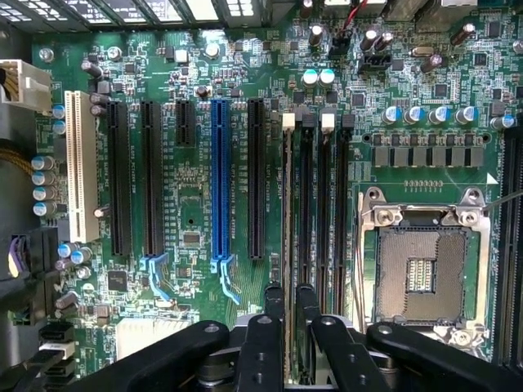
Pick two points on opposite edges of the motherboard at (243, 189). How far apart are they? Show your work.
Real size ≈ 27.7 cm
Endpoints: (35, 189), (516, 189)
Size in pixels = 516 − 35 = 481 px
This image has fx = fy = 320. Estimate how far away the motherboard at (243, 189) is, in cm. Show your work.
Distance from the camera = focal length × real size / size in pixels = 320 × 27.7 / 481 = 18.4 cm
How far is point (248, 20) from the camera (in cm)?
17.5
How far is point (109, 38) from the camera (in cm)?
18.8
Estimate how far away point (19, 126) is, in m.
0.188
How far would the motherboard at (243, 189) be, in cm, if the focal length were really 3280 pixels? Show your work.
Distance from the camera = focal length × real size / size in pixels = 3280 × 27.7 / 481 = 188.9 cm
